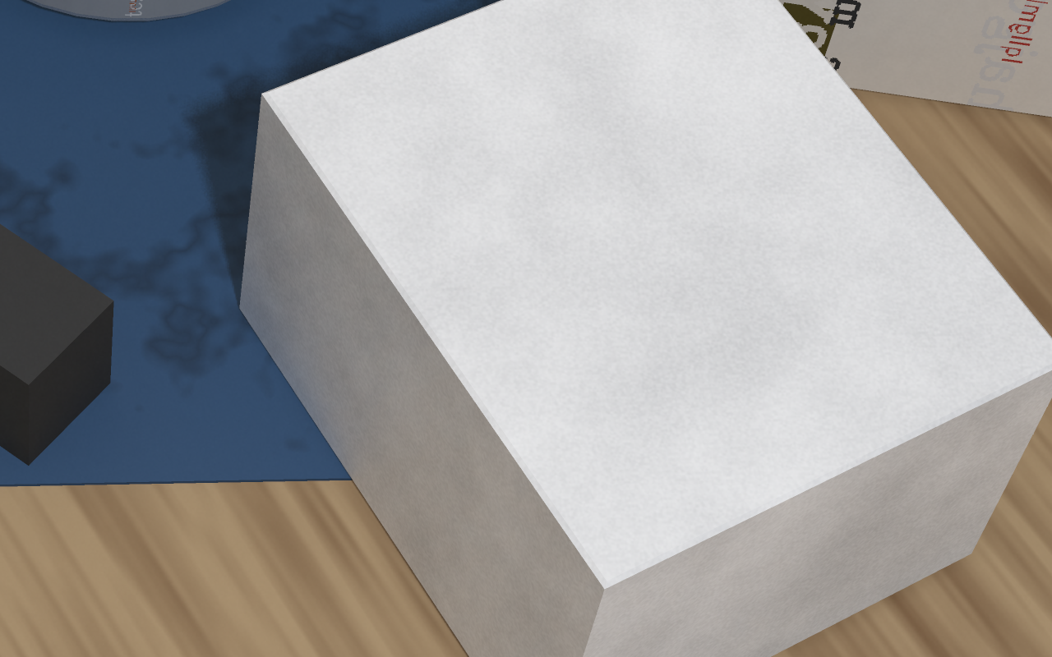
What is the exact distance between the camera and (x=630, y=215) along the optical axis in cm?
52.7

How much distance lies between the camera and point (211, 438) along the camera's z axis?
570 mm

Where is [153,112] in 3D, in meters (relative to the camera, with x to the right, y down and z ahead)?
(-0.076, -0.044, 0.612)

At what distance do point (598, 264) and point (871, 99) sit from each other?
141 millimetres

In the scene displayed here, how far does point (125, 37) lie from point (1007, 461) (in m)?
0.205

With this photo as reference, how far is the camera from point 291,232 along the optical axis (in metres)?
0.546

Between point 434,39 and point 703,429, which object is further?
point 434,39

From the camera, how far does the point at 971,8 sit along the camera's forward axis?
617 mm

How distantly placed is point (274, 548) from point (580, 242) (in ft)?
0.288

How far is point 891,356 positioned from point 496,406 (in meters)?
0.070

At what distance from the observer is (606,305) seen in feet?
1.691

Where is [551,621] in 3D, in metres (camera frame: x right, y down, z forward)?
(0.004, 0.050, 0.510)

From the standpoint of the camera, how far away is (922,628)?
569mm

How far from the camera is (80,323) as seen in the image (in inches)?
21.56

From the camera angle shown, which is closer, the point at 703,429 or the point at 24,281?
the point at 703,429

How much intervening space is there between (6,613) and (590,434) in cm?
11.9

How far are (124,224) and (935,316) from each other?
0.168 meters

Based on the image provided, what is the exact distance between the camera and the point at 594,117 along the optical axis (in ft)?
1.767

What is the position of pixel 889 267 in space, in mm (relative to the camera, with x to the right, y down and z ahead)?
(64, -11, 528)

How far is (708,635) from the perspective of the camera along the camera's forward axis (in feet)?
1.739
